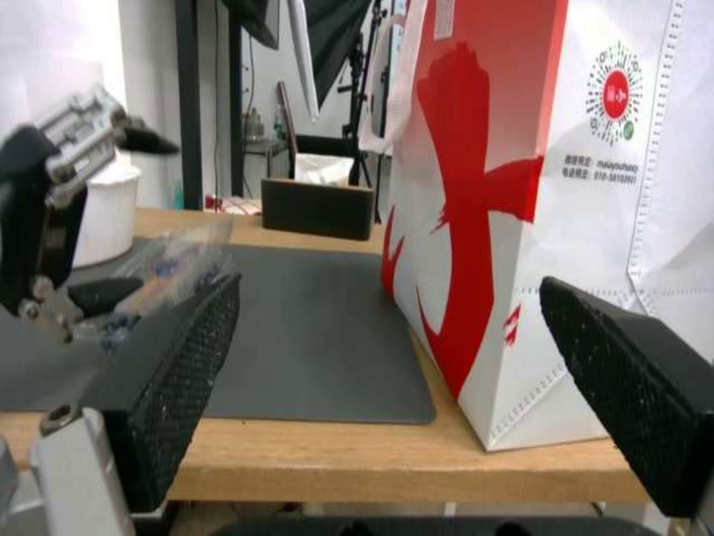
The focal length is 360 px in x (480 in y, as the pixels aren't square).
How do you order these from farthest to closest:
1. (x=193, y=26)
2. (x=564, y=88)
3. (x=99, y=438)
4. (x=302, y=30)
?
(x=302, y=30) > (x=193, y=26) > (x=564, y=88) > (x=99, y=438)

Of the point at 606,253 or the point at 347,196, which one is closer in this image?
the point at 606,253

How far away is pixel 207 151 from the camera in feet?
3.648

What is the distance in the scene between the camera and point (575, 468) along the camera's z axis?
0.226m

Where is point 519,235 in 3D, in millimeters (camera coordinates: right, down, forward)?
(96, -16, 213)

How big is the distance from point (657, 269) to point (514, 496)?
147mm

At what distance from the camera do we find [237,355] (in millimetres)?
336

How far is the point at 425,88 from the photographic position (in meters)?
0.308

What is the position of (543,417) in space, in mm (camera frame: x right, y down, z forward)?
(123, 72, 236)

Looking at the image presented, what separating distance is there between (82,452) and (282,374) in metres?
0.259

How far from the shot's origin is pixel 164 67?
944 mm

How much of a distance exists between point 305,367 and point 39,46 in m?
0.850

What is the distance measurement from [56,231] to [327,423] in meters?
0.209

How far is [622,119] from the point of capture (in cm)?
20.9

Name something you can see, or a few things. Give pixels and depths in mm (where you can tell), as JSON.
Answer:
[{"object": "bag", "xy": [521, 222], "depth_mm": 212}, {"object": "container", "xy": [170, 275]}]

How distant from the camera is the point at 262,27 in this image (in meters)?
1.247

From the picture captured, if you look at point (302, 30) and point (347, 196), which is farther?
point (302, 30)

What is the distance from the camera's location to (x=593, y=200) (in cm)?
21.6
